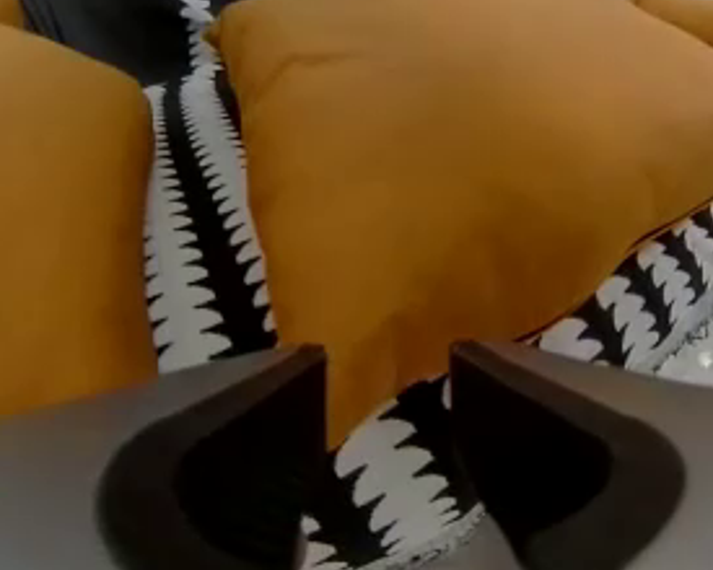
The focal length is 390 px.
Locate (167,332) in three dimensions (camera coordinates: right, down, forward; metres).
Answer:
(-0.105, 0.031, 0.216)

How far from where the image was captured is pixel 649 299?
26.0 centimetres

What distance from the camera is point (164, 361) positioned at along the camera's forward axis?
0.207 m

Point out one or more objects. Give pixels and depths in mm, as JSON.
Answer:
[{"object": "black-and-white throw", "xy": [198, 257], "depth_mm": 244}]

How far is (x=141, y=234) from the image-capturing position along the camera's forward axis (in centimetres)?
24.1

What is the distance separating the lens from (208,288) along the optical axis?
23.3cm

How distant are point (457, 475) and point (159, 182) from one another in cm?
28.9

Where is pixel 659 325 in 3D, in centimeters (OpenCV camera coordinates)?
(22.5, 4.5, 26.1)

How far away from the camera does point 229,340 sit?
8.51 inches

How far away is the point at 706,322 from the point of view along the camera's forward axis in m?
0.301

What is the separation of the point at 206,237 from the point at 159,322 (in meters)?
0.066

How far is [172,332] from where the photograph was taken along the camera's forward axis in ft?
0.708

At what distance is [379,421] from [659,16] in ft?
2.272

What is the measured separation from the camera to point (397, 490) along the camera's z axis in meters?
0.207

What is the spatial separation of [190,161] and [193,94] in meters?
0.153
